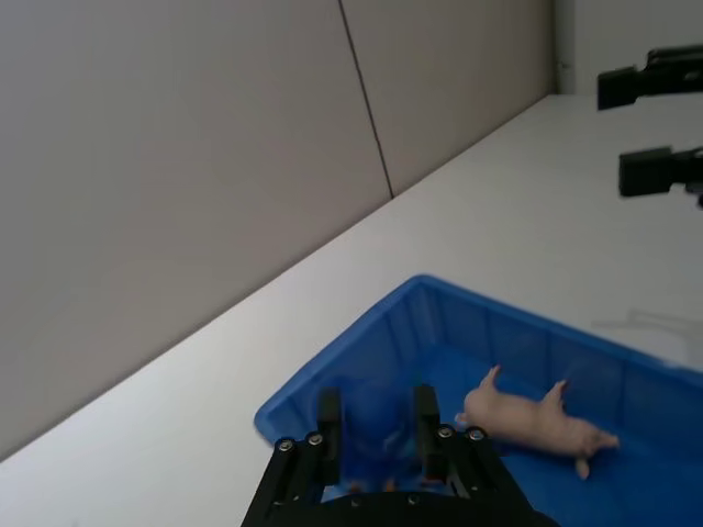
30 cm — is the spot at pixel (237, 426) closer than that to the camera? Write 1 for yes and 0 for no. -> 0
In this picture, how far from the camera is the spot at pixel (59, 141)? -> 38.2 cm
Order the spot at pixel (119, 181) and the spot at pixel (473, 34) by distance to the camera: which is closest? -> the spot at pixel (119, 181)
